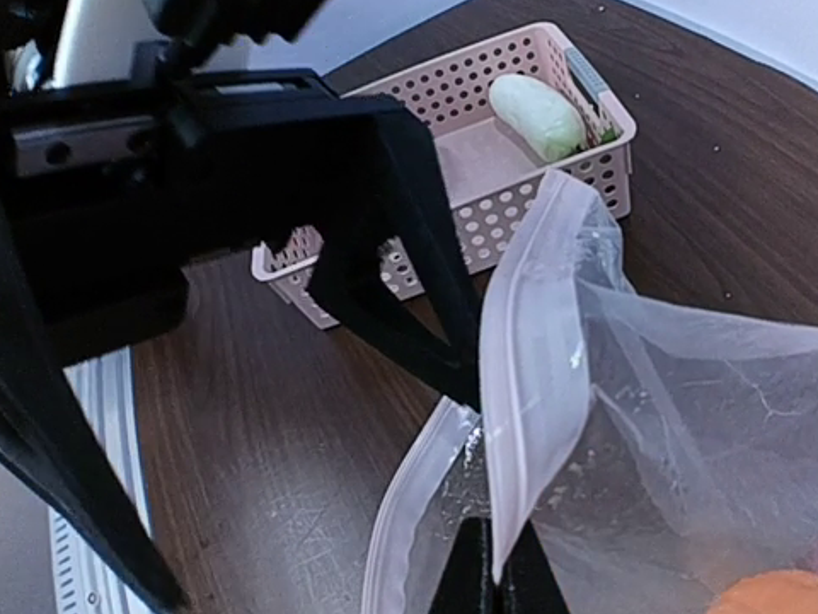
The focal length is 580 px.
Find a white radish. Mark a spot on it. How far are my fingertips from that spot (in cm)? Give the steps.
Where the fingertips would meet: at (506, 543), depth ~ 9.2 cm
White radish: at (532, 108), depth ~ 48.5 cm
Ahead = object depth - fingertip depth = 48.5 - 9.2 = 39.3 cm
Right of the fingertips ~ 2.8 cm
Down from the fingertips ~ -16.1 cm
Straight-line distance = sqrt(ahead**2 + right**2 + down**2) = sqrt(39.3**2 + 2.8**2 + (-16.1)**2) = 42.6 cm
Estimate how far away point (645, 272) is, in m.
0.412
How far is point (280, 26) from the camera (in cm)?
10.3
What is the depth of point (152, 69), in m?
0.112
